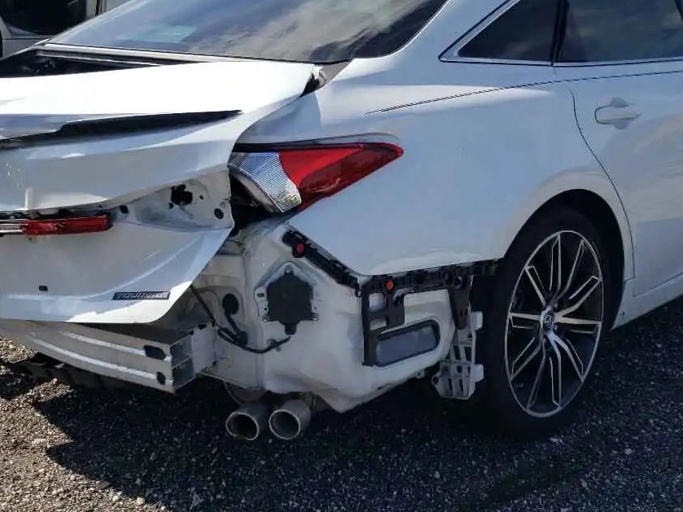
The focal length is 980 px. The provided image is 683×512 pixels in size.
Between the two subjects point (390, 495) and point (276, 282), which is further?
point (390, 495)

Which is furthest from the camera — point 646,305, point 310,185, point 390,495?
point 646,305

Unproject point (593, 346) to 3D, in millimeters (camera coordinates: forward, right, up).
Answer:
(3609, 931, -333)

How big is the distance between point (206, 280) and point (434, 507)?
104 cm

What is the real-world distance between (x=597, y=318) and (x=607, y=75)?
2.95 ft

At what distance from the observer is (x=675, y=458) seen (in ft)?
11.2

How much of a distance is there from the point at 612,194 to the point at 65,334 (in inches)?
75.0

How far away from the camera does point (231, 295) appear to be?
111 inches

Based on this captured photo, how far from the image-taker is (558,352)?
3.47 metres

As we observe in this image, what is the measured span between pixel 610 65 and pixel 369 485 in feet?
5.79

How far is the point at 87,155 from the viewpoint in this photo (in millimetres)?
2680

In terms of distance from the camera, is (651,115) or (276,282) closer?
(276,282)

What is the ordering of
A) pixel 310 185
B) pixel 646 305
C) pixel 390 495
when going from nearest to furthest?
pixel 310 185 → pixel 390 495 → pixel 646 305

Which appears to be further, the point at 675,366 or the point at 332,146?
the point at 675,366

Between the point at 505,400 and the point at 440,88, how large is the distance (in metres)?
1.05

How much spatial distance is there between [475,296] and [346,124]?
0.72 meters

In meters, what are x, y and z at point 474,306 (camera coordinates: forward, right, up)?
(3.09, 0.42, -0.16)

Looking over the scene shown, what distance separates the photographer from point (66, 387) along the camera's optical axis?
3.94 meters

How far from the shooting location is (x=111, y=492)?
10.7 feet

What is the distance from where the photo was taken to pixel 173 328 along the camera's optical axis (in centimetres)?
283

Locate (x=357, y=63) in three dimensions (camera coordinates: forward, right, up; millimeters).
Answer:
(2997, 50, 594)

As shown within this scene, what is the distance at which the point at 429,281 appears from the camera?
289 centimetres

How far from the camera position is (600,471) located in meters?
3.32
